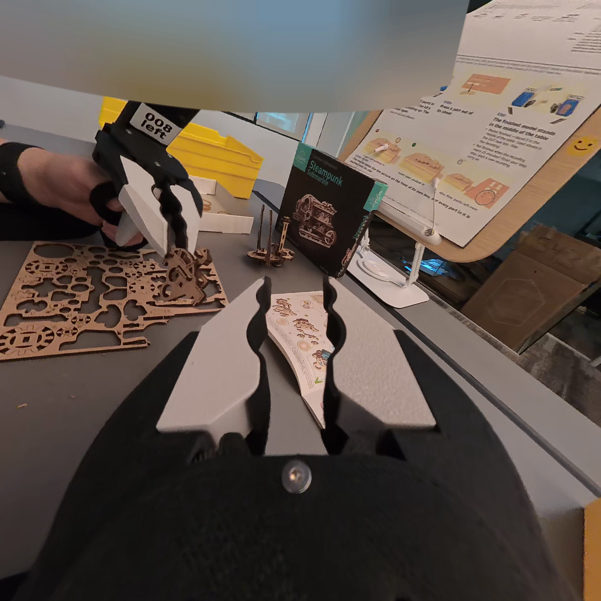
Depth to the laser-cut wooden parts sheet located at (81,299), please. 0.234 meters
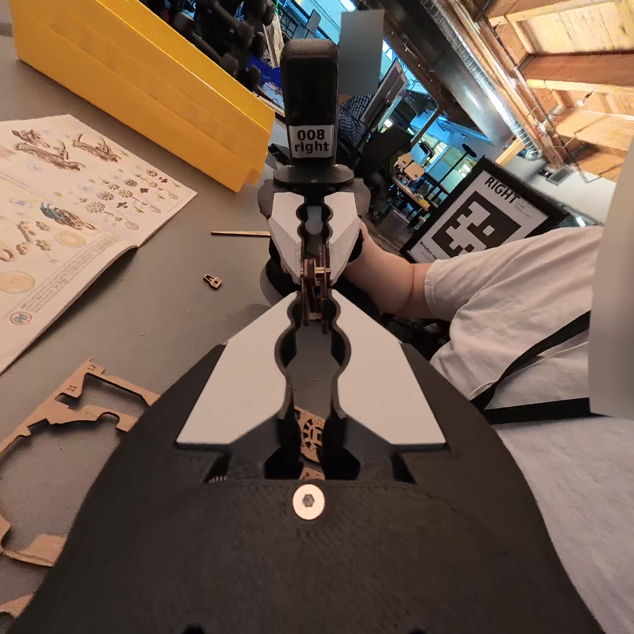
Depth to the surface at (511,53), please. 4.523 meters
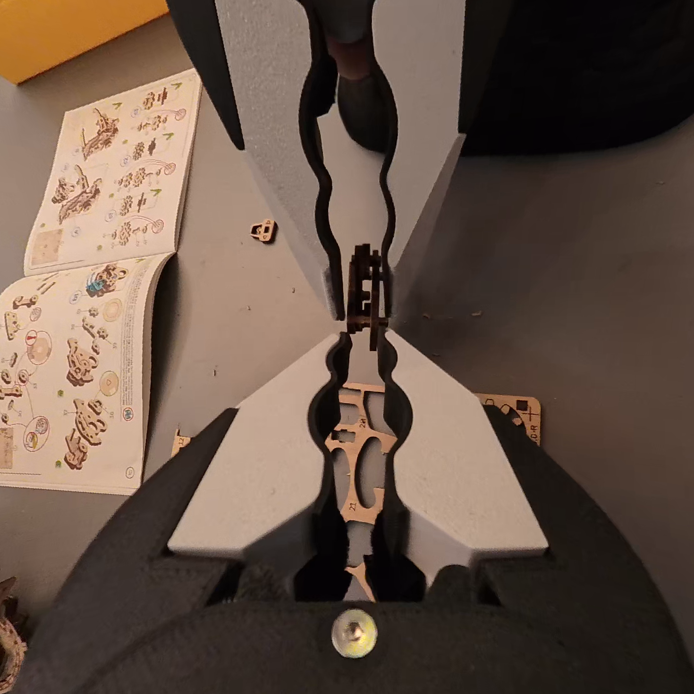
Depth to the grey table located at (624,308), please. 0.157 meters
